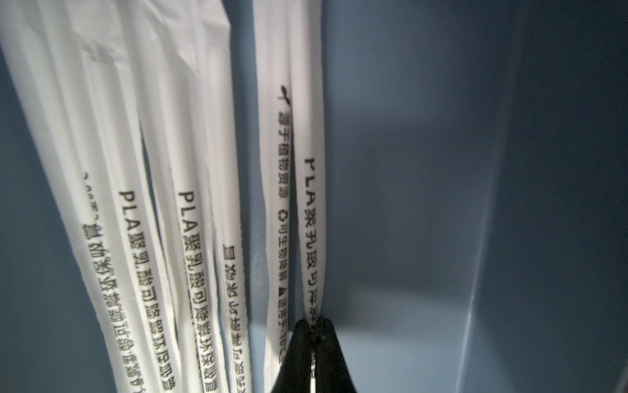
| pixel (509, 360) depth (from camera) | 0.089m |
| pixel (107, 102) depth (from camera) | 0.068m |
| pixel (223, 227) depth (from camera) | 0.081m |
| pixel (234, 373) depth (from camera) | 0.102m |
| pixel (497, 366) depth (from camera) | 0.093m |
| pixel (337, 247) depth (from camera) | 0.090m |
